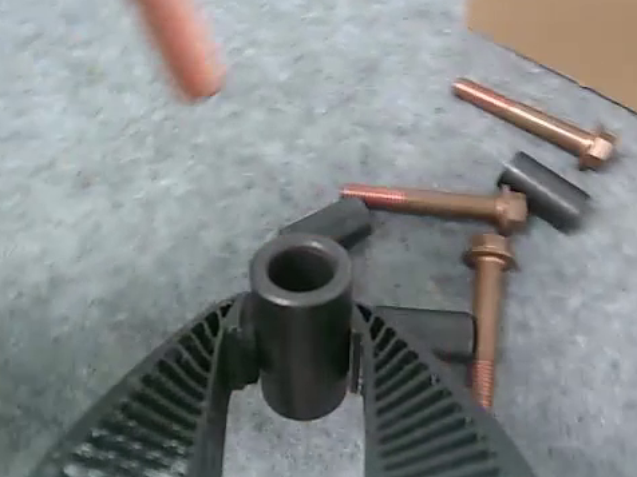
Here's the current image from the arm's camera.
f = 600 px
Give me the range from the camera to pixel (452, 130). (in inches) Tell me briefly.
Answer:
The z-distance from the camera to pixel (452, 130) is 10.8 inches.
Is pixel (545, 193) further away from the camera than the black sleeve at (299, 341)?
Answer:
Yep.
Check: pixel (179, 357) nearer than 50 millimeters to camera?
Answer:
Nope.
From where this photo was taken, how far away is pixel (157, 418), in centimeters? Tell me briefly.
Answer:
Measured from the camera, pixel (157, 418) is 9.3 centimeters away.
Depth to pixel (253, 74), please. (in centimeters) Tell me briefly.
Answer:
In camera coordinates, pixel (253, 74) has a depth of 29.2 centimeters.
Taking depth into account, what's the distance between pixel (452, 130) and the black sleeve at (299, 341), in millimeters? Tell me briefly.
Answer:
The black sleeve at (299, 341) lies at a distance from pixel (452, 130) of about 185 millimeters.
